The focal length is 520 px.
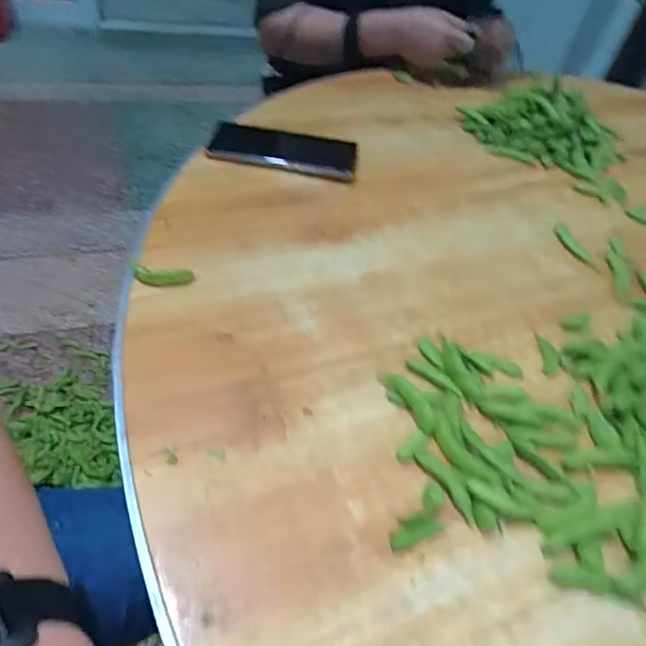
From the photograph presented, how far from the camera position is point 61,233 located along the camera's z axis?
1.36 m

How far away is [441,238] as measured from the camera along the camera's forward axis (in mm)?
508

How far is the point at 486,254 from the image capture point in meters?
0.50

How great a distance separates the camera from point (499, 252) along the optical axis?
509 mm

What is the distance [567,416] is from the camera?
0.39 m

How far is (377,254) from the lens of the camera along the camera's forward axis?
1.574ft

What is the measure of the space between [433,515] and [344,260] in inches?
9.15

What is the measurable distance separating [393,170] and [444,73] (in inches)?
10.88

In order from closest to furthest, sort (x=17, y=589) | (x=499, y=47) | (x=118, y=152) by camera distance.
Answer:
1. (x=17, y=589)
2. (x=499, y=47)
3. (x=118, y=152)

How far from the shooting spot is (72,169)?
1.47 meters

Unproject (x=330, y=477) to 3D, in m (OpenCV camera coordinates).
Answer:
(0.004, 0.096, 0.328)

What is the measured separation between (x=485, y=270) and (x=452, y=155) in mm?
203

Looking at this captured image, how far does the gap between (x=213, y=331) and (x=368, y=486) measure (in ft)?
0.52

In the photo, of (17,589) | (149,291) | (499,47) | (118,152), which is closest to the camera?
(17,589)

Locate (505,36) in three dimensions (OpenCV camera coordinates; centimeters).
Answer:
(24.5, -38.8, 69.9)

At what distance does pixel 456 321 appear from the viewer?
0.44 m

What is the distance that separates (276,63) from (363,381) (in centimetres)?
61.6

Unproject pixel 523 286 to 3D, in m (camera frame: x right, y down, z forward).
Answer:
(0.182, -0.034, 0.483)

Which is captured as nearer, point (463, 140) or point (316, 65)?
point (463, 140)

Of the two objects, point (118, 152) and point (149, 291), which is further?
point (118, 152)

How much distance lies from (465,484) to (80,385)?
1024mm

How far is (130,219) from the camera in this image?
1.47m

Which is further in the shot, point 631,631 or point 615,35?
point 615,35
